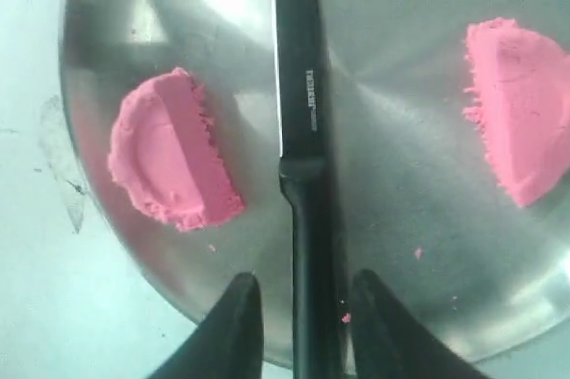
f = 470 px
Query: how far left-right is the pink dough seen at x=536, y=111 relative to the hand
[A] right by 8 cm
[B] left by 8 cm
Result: [A] right by 8 cm
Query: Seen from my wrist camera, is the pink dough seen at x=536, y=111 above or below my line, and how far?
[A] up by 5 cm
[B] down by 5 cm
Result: [A] up by 5 cm
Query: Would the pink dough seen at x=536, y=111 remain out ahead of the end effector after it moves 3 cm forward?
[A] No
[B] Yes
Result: [B] Yes
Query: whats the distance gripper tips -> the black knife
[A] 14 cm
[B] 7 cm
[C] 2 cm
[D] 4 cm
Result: [A] 14 cm
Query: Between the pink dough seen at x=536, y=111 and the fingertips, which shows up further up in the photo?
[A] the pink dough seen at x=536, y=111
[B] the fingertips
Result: [A] the pink dough seen at x=536, y=111
